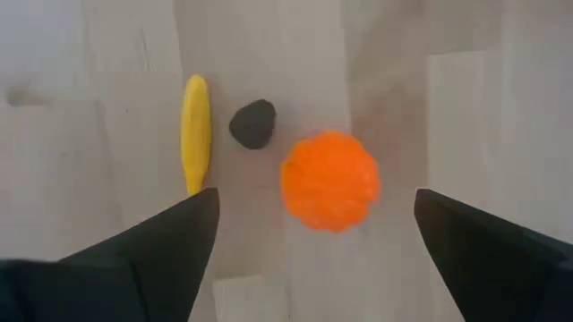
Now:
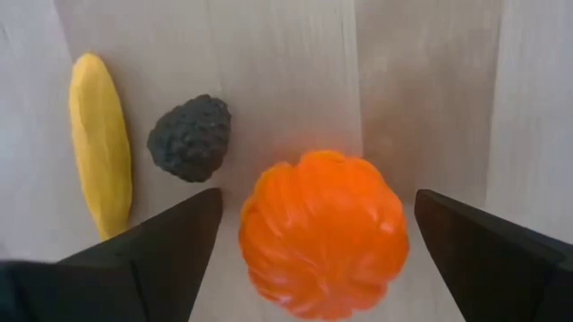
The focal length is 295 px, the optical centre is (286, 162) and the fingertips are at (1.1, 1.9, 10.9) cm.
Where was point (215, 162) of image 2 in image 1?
[268, 136]
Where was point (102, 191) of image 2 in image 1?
[194, 155]
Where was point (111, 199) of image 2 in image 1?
[198, 161]
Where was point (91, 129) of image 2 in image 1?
[194, 117]
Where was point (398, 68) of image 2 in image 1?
[370, 91]
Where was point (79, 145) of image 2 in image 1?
[185, 126]
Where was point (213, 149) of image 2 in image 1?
[268, 128]
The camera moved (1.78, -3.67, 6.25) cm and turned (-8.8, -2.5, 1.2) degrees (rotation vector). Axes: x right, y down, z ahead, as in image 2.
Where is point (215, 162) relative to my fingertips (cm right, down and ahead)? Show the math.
Match in image 1: (268, 136)
Lens distortion: small
With the camera's turn undone = (268, 136) rotated by (8.8, 2.5, -1.2) degrees = (280, 90)
Parallax in y = 90 - 162 = -72 px
Pixels from centre = 90 - 162 = -72 px
Depth = (focal length × move down - pixels from centre × move ahead) / parallax = (295 × (-3.67) - (-72) × 6.25) / (-72) = (-1082.65 - (-450)) / (-72) = -632.65 / (-72) = 8.8 cm
Right of the camera = (x - centre x) × depth / focal length = (215 - 286) × 8.8 / 295 = -2.1 cm
Down from the camera = (y - centre y) × depth / focal length = (162 - 162) × 8.8 / 295 = 0.0 cm
From the fingertips = (right, down, depth) - fingertips = (-2.1, 0.0, 8.8) - (1.1, 1.9, 10.9) = (-3.2, -1.9, -2.1) cm
If I closed now, would that point be between the fingertips? no
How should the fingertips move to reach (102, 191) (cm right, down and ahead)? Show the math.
Match in image 1: (194, 155)
Lens distortion: small
With the camera's turn undone = (194, 155) rotated by (8.8, 2.5, -1.2) degrees = (206, 111)
Parallax in x = 206 - 102 = 104 px
Pixels from centre = 206 - 286 = -80 px
Depth = (focal length × move right - pixels from centre × move ahead) / parallax = (295 × 1.78 - (-80) × 6.25) / 104 = (525.1 - (-500)) / 104 = 1025.1 / 104 = 9.9 cm
Right of the camera = (x - centre x) × depth / focal length = (102 - 286) × 9.9 / 295 = -6.2 cm
Down from the camera = (y - centre y) × depth / focal length = (191 - 162) × 9.9 / 295 = 1.0 cm
From the fingertips = (right, down, depth) - fingertips = (-6.2, 1.0, 9.9) - (1.1, 1.9, 10.9) = (-7.3, -0.9, -1.0) cm
If I closed now, would that point be between the fingertips? no
